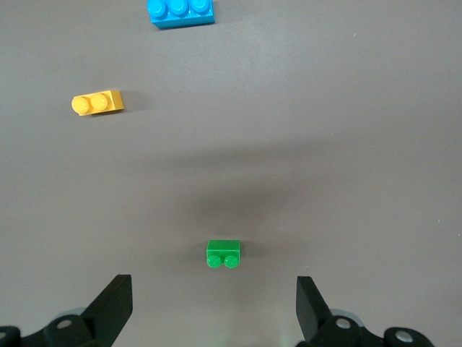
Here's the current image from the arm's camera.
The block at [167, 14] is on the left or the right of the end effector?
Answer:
left
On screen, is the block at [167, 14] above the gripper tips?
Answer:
yes
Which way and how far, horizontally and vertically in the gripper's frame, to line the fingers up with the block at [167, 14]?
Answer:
8.7 centimetres left, 27.9 centimetres up
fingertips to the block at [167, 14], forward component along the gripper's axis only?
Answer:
27.0 centimetres
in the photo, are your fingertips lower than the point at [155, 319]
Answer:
no
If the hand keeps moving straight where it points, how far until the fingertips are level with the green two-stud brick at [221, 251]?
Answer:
34.6 centimetres
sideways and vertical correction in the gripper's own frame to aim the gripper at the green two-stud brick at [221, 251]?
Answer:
1.1 centimetres left, 10.6 centimetres down
